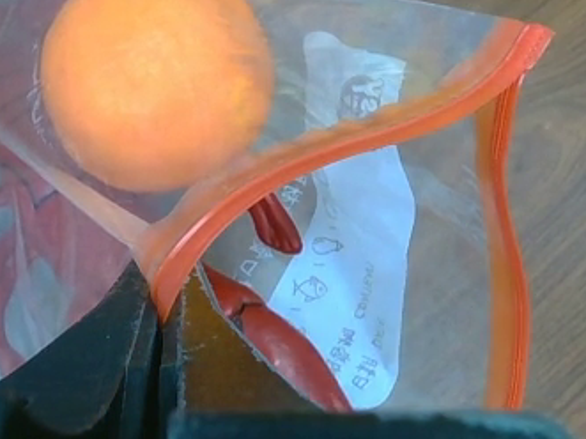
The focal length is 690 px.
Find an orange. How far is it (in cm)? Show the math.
Location: (154, 64)
Opposite edges: (54, 126), (260, 24)
Size in pixels = √((260 − 54)² + (126 − 24)²) = 230 px
Actual size ≈ 7.2 cm
Distance from the camera = focal length × actual size ÷ size in pixels = 690 × 7.2 ÷ 230 = 21.6 cm
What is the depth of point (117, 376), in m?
0.081
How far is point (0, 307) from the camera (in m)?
0.257
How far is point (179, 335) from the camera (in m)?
0.096
